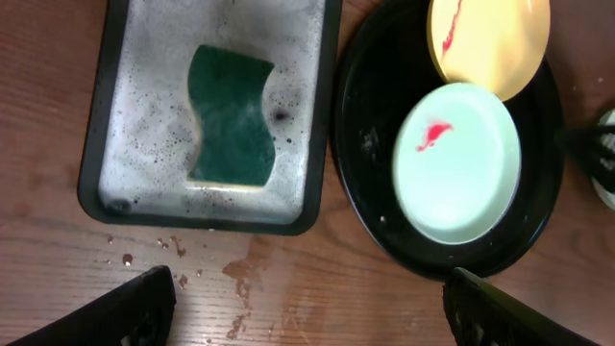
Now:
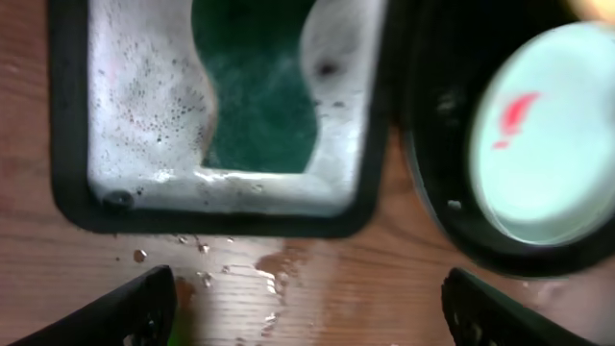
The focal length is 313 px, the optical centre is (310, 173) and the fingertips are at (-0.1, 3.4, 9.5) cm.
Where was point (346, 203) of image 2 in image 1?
[296, 213]
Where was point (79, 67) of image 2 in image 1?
[106, 107]
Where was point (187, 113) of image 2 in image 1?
[178, 143]
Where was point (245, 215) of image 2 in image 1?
[218, 221]
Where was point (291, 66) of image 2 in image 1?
[255, 111]
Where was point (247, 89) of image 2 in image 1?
[224, 125]
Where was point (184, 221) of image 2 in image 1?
[169, 224]
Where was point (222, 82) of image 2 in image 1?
[206, 120]
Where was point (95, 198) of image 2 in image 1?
[102, 203]
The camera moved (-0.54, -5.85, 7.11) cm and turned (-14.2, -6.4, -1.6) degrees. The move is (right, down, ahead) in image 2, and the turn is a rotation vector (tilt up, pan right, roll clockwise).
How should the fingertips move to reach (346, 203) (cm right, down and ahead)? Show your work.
Match in image 1: (296, 213)
Lens distortion: small
With the camera's turn undone = (296, 213) rotated by (14.2, 6.4, 1.6) degrees = (331, 135)
Parallax in y = 135 - 203 = -68 px
Pixels from centre = 135 - 173 = -38 px
Depth = (focal length × move down - pixels from centre × move ahead) / parallax = (313 × (-5.85) - (-38) × 7.11) / (-68) = (-1831.05 - (-270.18)) / (-68) = -1560.87 / (-68) = 23.0 cm
Right of the camera = (x - centre x) × depth / focal length = (346 - 310) × 23.0 / 313 = 2.6 cm
Down from the camera = (y - centre y) × depth / focal length = (203 - 173) × 23.0 / 313 = 2.2 cm
Offset = (right, down, depth) - fingertips = (2.6, 2.2, 23.0) - (-0.1, 3.4, 9.5) = (2.7, -1.2, 13.5) cm
Would closing now pinch that exact spot? no
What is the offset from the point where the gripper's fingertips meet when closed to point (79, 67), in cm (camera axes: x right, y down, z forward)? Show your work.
Match in image 1: (106, 107)
Lens distortion: small
With the camera's turn undone = (106, 107) rotated by (14.2, 6.4, 1.6) degrees = (141, 22)
Parallax in x = 141 - 79 = 62 px
Pixels from centre = 141 - 310 = -169 px
Depth = (focal length × move right - pixels from centre × move ahead) / parallax = (313 × (-0.54) - (-169) × 7.11) / 62 = (-169.02 - (-1201.59)) / 62 = 1032.57 / 62 = 16.7 cm
Right of the camera ≈ -12.5 cm
Down from the camera ≈ -5.7 cm
Offset = (right, down, depth) - fingertips = (-12.5, -5.7, 16.7) - (-0.1, 3.4, 9.5) = (-12.4, -9.1, 7.2) cm
Would closing now pinch that exact spot? no
